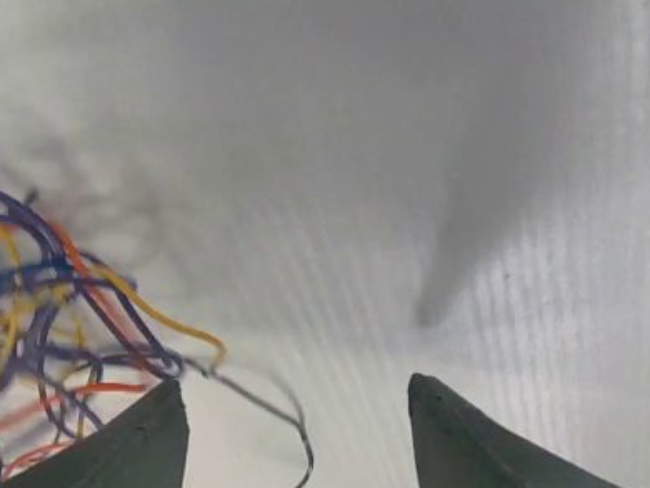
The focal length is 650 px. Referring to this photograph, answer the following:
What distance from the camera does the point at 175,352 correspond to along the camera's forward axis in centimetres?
18.1

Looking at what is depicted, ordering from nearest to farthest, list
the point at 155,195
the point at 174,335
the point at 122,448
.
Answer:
the point at 122,448 < the point at 155,195 < the point at 174,335

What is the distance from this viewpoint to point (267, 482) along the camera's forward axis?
21.7 cm

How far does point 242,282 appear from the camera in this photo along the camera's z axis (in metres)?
0.16

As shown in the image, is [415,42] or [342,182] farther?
[342,182]

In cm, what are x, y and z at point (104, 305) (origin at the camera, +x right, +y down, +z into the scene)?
(-6.0, 1.7, 17.3)

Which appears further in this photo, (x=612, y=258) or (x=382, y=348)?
(x=382, y=348)

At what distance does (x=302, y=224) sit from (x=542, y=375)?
0.07 m

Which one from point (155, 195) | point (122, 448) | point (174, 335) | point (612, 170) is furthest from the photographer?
point (174, 335)

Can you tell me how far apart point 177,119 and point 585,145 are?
7.8 cm

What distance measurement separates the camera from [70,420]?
0.21 metres

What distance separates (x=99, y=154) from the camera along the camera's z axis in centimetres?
14.2

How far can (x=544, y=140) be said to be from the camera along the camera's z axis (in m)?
0.12

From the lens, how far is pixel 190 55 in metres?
0.12

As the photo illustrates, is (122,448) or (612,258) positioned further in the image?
(612,258)

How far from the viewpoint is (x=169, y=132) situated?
135 millimetres

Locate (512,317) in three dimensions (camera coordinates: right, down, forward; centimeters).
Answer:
(4.2, 1.7, 14.8)

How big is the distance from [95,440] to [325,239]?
66mm

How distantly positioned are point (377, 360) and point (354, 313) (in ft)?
0.06

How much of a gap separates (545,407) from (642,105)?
0.08 meters

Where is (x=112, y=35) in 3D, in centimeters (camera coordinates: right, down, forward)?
(-4.0, -3.9, 12.4)

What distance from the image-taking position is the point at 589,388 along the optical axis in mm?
158
